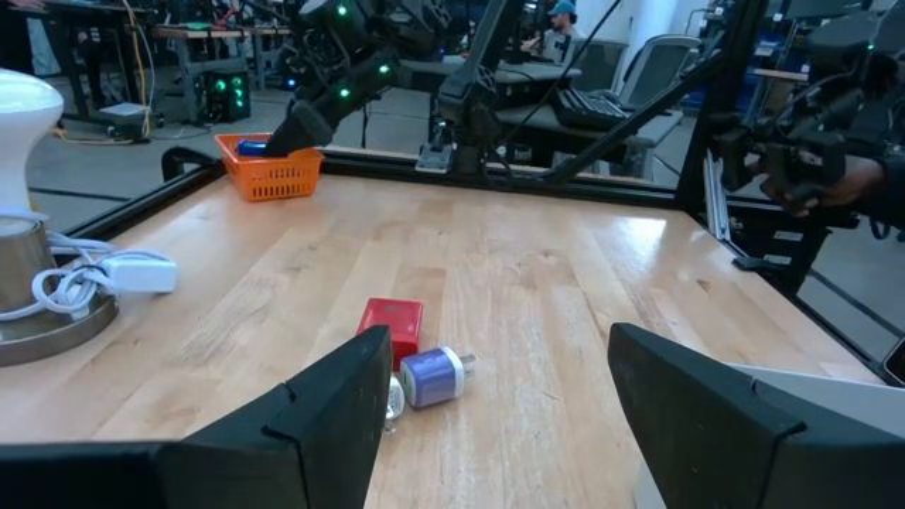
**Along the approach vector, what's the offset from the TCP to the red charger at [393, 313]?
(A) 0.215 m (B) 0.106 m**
A

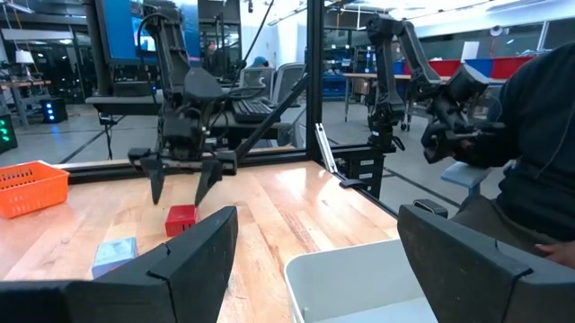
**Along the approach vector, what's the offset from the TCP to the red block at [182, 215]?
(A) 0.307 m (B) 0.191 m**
A

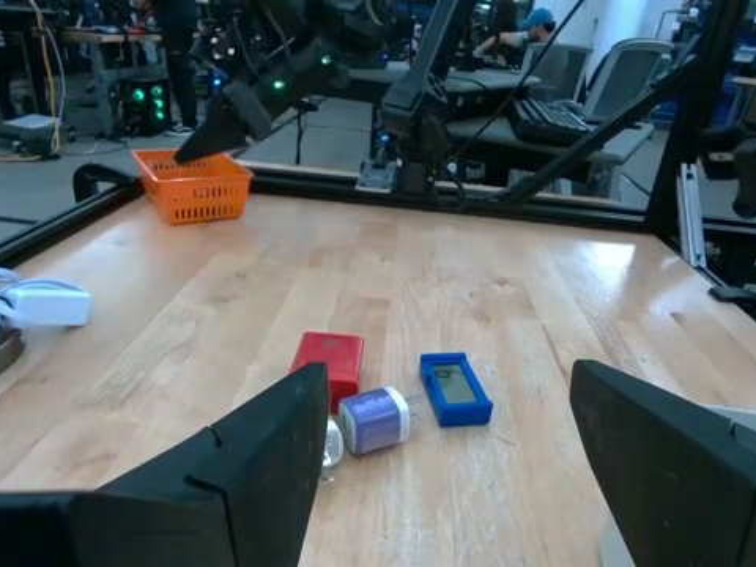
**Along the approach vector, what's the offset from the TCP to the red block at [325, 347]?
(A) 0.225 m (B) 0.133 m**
A

